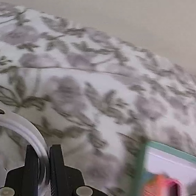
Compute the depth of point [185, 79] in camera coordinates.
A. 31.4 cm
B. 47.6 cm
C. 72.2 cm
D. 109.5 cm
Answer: B
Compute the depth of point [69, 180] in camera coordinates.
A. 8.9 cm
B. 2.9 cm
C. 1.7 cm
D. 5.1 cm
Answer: A
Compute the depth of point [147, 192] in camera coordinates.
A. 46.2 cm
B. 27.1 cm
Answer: B
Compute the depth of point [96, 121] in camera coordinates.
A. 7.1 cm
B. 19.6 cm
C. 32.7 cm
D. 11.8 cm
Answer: C
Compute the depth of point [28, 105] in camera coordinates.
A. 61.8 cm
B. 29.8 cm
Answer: B
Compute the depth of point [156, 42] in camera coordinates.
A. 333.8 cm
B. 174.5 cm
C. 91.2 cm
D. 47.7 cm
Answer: D
